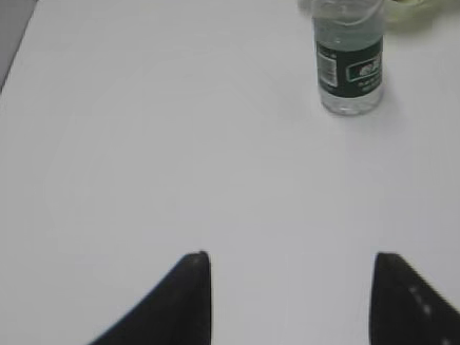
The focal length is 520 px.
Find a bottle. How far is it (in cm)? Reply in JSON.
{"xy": [348, 22], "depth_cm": 40.5}
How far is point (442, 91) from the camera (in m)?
0.48
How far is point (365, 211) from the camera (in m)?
0.41
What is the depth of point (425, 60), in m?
0.52
